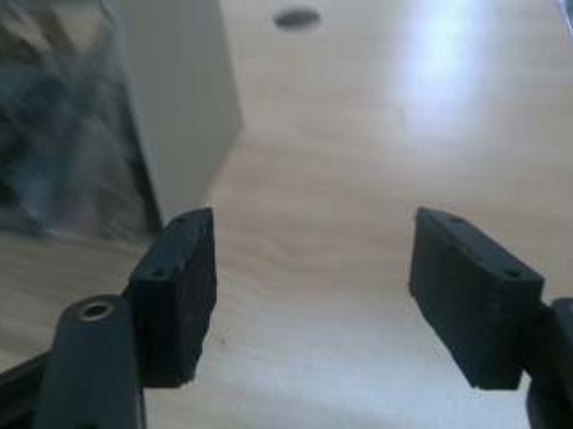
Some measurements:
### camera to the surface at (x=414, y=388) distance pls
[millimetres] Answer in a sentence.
Relative to the camera, the surface at (x=414, y=388) sits at a depth of 169 mm.

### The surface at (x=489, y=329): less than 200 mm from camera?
Yes

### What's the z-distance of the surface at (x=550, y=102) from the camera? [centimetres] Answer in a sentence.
Measured from the camera, the surface at (x=550, y=102) is 28.4 cm away.

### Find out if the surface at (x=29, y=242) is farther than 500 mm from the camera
No

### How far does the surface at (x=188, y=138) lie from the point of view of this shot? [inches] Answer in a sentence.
The surface at (x=188, y=138) has a depth from the camera of 8.6 in.

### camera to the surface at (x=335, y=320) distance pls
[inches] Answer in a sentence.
Relative to the camera, the surface at (x=335, y=320) sits at a depth of 7.6 in.

